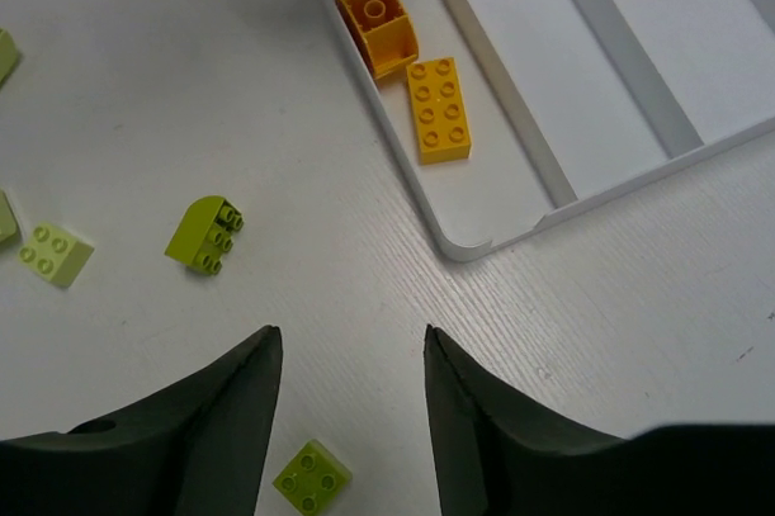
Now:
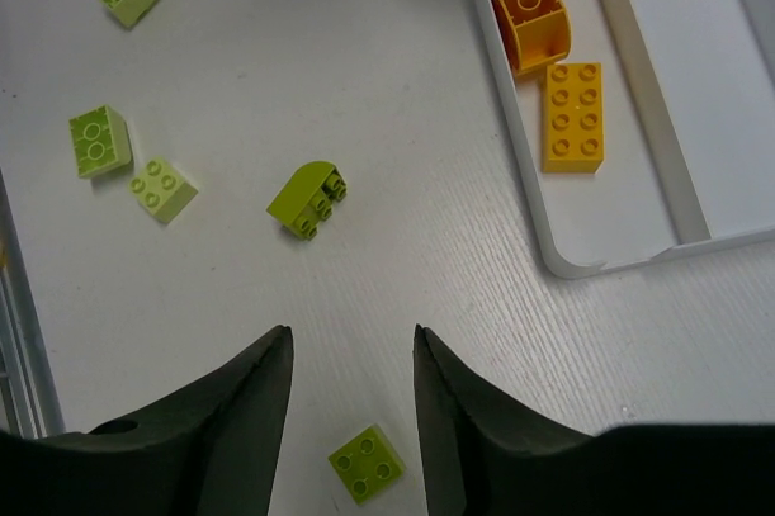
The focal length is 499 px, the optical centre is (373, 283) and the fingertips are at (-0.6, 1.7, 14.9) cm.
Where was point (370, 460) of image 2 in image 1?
[313, 475]
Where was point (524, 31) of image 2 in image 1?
[374, 37]
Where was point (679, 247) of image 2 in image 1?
[554, 212]
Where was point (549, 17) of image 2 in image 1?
[395, 22]
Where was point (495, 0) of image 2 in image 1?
[343, 11]
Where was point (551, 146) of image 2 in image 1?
[422, 140]
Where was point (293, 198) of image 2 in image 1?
[189, 236]
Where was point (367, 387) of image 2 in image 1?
[298, 403]
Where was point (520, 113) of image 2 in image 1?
[388, 116]
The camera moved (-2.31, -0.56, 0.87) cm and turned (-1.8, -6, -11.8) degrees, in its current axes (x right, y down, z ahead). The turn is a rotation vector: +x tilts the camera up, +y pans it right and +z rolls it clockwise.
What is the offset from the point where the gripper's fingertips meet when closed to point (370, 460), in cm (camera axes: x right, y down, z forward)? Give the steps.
In image 1: (313, 475)
Lens distortion: small
With the camera's turn undone = (313, 475) rotated by (1.8, 6, 11.8) degrees = (330, 445)
Disparity in x = 330 - 370 = -40 px
Pixels from centre = 330 - 373 = -43 px
Depth = (focal length × move right - pixels from centre × move ahead) / disparity = (499 × (-2.31) - (-43) × 0.87) / (-40) = (-1152.69 - (-37.41)) / (-40) = -1115.28 / (-40) = 27.9 cm
Right of the camera = (x - centre x) × depth / focal length = (370 - 373) × 27.9 / 499 = -0.2 cm
Down from the camera = (y - centre y) × depth / focal length = (460 - 283) × 27.9 / 499 = 9.9 cm
Offset = (right, down, depth) - fingertips = (-0.2, 9.9, 27.9) - (-0.6, 1.7, 14.9) = (0.4, 8.2, 13.0) cm
Between the fingers? no
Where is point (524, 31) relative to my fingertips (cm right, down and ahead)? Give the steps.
In image 1: (374, 37)
Lens distortion: small
With the camera's turn undone = (374, 37) rotated by (1.8, 6, 11.8) degrees = (480, 25)
Disparity in x = 480 - 524 = -44 px
Pixels from centre = 480 - 373 = 107 px
Depth = (focal length × move right - pixels from centre × move ahead) / disparity = (499 × (-2.31) - 107 × 0.87) / (-44) = (-1152.69 - 93.09) / (-44) = -1245.78 / (-44) = 28.3 cm
Right of the camera ≈ 8.7 cm
Down from the camera ≈ -14.6 cm
Offset = (right, down, depth) - fingertips = (8.7, -14.6, 28.3) - (-0.6, 1.7, 14.9) = (9.3, -16.3, 13.4) cm
Between the fingers? no
